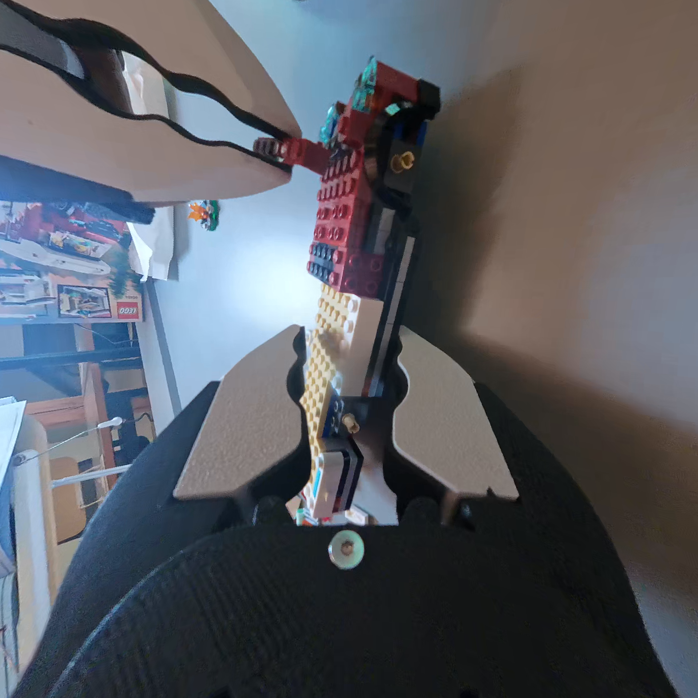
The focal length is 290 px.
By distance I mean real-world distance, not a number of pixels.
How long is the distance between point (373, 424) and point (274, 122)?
143mm

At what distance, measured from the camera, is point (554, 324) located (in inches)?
4.00

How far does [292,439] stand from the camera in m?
0.074

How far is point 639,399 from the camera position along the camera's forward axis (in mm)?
88

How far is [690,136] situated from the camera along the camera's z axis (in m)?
0.077

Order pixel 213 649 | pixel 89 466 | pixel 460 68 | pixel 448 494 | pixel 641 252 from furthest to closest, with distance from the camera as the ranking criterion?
pixel 89 466 > pixel 460 68 > pixel 641 252 > pixel 448 494 > pixel 213 649

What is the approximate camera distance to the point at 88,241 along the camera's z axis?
46.7 cm

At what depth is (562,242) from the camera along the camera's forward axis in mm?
98

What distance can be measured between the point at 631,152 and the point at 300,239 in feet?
0.526

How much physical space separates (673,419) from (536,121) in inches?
4.07

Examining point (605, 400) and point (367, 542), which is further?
point (605, 400)

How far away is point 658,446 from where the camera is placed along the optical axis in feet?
0.282

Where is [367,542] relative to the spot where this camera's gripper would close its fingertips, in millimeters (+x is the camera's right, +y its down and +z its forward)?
(4, 42, -94)

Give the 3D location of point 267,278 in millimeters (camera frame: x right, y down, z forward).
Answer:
(-64, -56, 230)

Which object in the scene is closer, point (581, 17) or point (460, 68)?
point (581, 17)

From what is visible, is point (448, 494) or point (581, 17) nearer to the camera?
point (448, 494)

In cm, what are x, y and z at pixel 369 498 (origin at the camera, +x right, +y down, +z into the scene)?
(1.2, 8.8, 17.1)

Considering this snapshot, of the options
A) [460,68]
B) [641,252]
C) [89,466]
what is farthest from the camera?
[89,466]

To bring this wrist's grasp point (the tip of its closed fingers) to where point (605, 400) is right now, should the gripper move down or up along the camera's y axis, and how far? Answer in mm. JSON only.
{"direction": "down", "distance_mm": 25}

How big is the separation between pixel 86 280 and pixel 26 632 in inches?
17.52

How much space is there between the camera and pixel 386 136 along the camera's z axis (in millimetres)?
98

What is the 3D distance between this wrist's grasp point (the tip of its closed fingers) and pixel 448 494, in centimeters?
9.3

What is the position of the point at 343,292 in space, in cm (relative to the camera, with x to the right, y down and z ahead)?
(-0.2, -2.1, 11.1)

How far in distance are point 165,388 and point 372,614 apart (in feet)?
1.749

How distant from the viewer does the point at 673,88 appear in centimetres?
7.8

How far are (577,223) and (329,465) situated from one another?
0.410ft

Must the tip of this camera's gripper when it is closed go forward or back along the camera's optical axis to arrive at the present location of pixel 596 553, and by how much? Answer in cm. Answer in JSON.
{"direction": "back", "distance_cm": 9.1}
